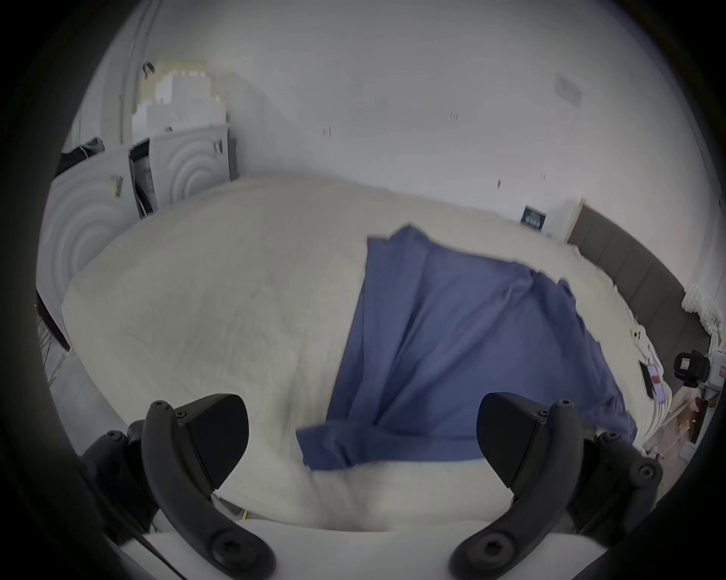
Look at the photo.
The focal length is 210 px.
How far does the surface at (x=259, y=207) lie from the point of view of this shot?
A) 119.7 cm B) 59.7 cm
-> B)
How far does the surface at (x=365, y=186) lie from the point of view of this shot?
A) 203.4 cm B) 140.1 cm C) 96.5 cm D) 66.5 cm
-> C)
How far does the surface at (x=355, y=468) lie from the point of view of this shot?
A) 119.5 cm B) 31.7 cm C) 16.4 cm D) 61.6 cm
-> C)
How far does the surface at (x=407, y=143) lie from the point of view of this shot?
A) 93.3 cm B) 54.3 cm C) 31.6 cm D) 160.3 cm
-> A)
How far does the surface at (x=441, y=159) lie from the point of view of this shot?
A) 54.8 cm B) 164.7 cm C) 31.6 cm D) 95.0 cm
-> D)
